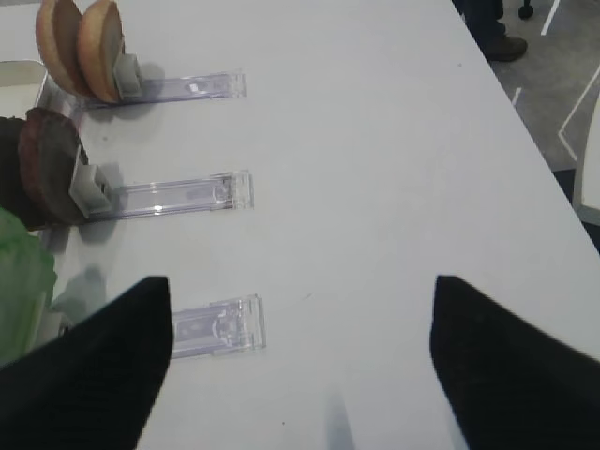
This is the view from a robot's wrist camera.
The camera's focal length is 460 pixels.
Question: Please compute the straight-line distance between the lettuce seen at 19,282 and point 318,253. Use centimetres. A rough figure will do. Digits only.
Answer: 19

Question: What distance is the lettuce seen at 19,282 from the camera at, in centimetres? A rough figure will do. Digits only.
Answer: 24

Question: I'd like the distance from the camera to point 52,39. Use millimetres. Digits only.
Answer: 347

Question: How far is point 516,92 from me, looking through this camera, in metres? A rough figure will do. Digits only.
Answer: 1.61

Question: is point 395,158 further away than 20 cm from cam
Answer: yep

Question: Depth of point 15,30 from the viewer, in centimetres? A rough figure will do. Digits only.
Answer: 50

